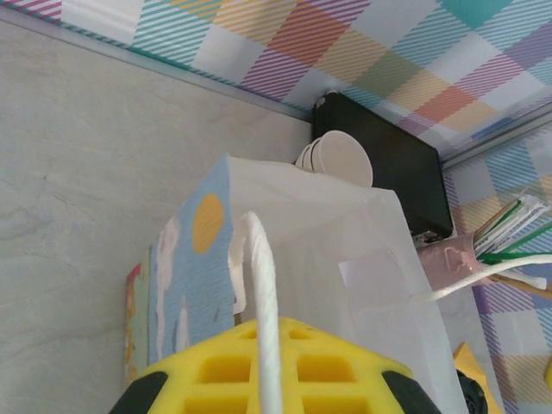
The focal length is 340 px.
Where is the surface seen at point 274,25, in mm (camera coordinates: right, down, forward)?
(5, -257, 474)

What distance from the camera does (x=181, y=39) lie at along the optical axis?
48.1cm

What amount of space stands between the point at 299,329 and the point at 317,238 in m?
0.162

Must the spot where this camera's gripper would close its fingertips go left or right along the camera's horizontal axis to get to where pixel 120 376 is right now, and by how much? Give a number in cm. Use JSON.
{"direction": "left", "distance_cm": 15.0}

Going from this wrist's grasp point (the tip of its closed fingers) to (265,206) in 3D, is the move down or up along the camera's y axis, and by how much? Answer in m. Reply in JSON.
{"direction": "up", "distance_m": 0.036}

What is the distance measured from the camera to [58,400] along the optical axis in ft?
0.989

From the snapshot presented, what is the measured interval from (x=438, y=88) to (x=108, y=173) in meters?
0.584

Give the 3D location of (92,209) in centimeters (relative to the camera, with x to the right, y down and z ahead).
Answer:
(-19.7, 0.1, 37.2)

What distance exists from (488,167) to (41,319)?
35.95 inches

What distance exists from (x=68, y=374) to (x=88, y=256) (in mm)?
112

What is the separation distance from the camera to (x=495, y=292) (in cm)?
76.1

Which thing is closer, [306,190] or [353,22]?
[306,190]

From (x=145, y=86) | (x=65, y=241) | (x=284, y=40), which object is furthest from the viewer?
(x=284, y=40)

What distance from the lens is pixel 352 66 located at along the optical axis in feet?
1.834

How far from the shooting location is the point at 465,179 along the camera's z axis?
0.852m

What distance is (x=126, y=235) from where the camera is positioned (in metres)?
0.382

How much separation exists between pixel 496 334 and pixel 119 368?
78.3cm

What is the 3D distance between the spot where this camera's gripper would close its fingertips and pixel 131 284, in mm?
281

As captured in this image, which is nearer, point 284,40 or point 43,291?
point 43,291

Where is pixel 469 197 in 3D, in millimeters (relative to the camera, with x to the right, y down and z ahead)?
(495, -27, 838)

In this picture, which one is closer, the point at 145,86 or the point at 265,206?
the point at 265,206

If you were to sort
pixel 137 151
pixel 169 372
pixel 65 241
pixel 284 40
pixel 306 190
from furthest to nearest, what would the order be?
1. pixel 284 40
2. pixel 137 151
3. pixel 65 241
4. pixel 306 190
5. pixel 169 372

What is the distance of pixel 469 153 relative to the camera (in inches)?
32.51

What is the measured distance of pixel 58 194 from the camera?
1.178 ft

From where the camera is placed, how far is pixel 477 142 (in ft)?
2.651

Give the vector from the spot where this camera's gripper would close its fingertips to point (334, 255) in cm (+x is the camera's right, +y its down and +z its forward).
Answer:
(4.3, -0.2, 14.3)

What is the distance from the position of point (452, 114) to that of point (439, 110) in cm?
3.7
